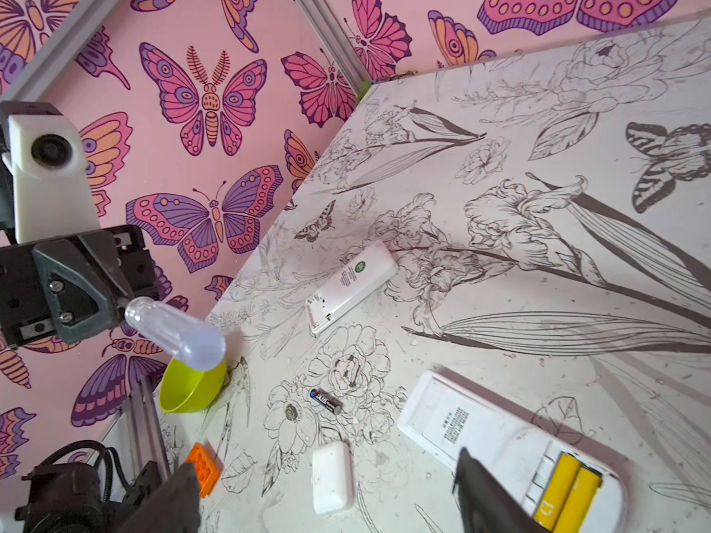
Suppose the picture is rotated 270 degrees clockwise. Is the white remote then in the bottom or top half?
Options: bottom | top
top
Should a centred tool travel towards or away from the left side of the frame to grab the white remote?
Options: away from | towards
away from
